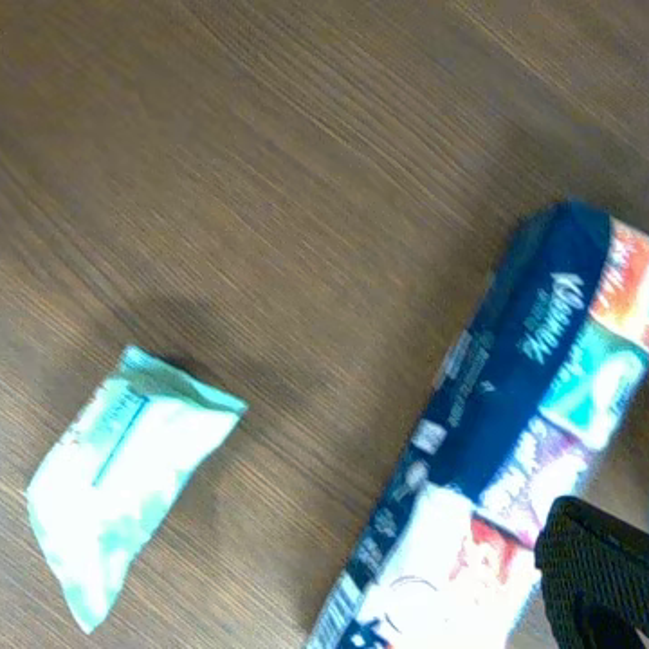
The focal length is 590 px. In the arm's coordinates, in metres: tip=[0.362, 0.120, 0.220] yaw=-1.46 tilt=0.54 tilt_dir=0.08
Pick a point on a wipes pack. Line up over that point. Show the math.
Wipes pack: at (155, 420)
Where the gripper would land: (245, 423)
Offset right in the picture ≈ -0.043 m
Offset up in the picture ≈ 0.005 m
Picture right, in the arm's axes = (cos(yaw), sin(yaw)) = (cos(-1.46), sin(-1.46)) = (0.111, -0.994)
Picture up, in the arm's axes = (-sin(yaw), cos(yaw)) = (0.994, 0.111)
Move = offset right × picture right + offset up × picture up = -0.043 × (0.111, -0.994) + 0.005 × (0.994, 0.111) = (0.000, 0.043) m
Target = tip + move = (0.362, 0.120) + (0.000, 0.043) = (0.362, 0.163) m
Distance to move = √(0.000² + 0.043²) = 0.043 m
Lined up before the move (within 0.02 m)? 0.043 ≥ 0.02, so no
